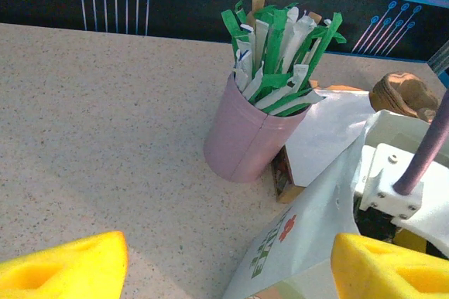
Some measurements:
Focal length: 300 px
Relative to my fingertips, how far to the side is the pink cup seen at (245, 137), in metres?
Roughly 0.019 metres to the right.

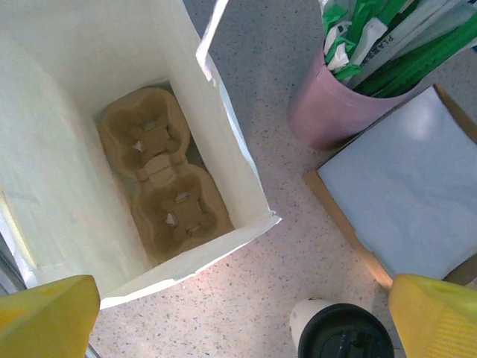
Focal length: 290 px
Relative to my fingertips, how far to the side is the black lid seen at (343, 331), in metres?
Roughly 0.090 metres to the right.

